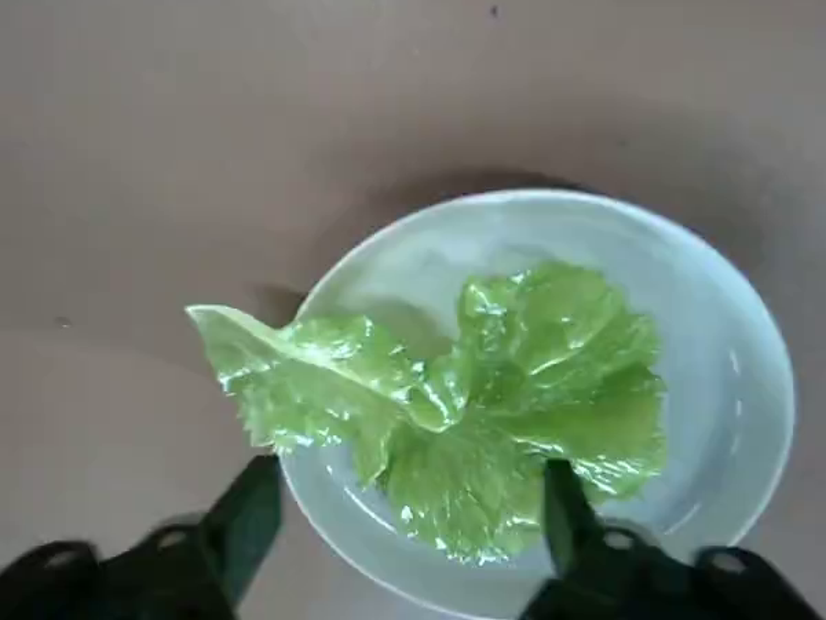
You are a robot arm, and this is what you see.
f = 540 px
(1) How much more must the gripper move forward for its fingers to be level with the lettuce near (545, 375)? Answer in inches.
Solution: Approximately 1.4 inches
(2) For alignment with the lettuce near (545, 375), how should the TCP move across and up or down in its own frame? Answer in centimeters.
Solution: 4.4 centimeters to the right and 2.0 centimeters up
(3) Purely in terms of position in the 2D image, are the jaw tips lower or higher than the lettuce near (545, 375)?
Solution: Lower
